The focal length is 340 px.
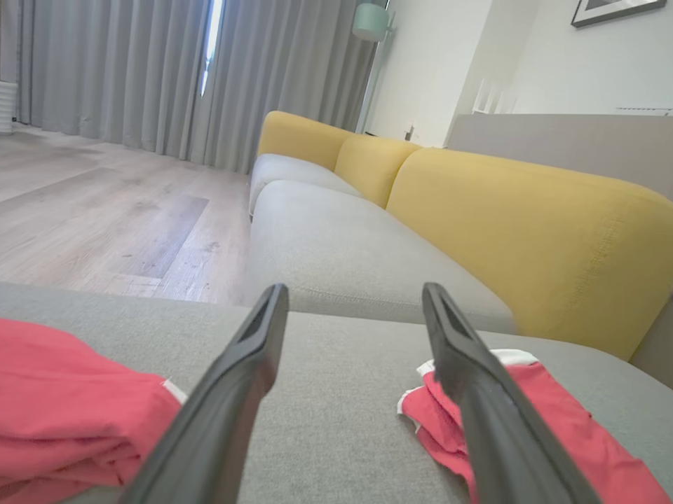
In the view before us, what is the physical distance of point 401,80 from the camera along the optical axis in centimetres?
268.3

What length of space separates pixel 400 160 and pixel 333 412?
1594mm

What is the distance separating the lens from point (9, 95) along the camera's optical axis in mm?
2388

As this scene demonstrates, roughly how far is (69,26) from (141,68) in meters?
0.587

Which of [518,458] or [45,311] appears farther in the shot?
[45,311]

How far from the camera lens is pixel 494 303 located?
0.746 m

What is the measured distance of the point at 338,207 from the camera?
3.840ft

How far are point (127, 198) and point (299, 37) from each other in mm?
2366

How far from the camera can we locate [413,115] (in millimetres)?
2353

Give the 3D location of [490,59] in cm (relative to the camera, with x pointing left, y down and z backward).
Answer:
(-81.7, -102.6, -179.6)

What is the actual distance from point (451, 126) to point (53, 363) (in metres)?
2.012

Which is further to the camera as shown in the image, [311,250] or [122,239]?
[122,239]

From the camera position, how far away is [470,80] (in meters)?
1.814

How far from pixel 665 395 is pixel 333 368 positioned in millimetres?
533

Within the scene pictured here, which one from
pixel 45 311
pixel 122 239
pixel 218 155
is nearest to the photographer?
pixel 45 311

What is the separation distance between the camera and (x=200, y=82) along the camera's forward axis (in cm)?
323.2

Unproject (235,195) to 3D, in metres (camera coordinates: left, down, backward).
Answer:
(0.720, -0.405, -2.530)

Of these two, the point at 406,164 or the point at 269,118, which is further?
the point at 269,118

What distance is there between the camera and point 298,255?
0.691 metres

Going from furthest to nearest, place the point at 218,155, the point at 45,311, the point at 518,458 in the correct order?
the point at 218,155
the point at 45,311
the point at 518,458

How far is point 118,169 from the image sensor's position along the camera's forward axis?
236.5 cm

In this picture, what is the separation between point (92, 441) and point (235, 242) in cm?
155.1

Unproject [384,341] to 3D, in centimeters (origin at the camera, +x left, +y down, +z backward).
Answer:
(-5.7, 10.7, -39.7)
